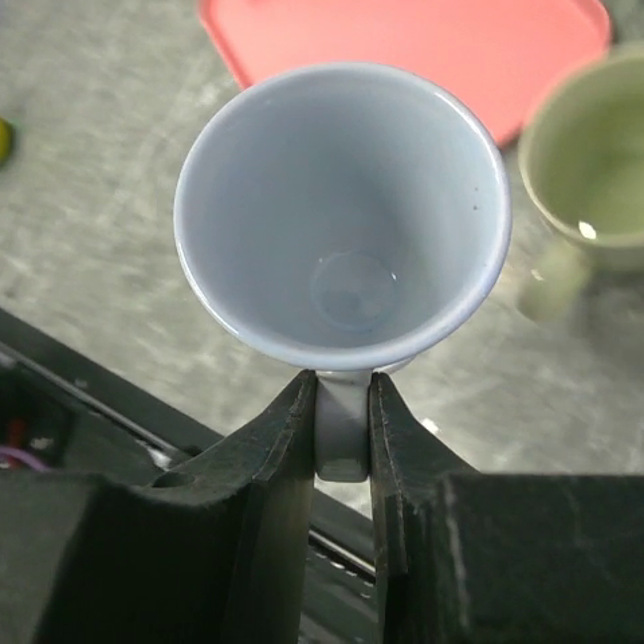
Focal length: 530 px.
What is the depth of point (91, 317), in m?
0.50
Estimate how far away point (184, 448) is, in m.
0.43
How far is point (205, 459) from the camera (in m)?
0.09
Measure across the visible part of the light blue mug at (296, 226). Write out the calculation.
Actual size ≈ 8.2 cm
Edge pixels: (188, 154), (454, 331)
Size in the image = √((454 − 188)² + (331 − 154)²) = 320 px
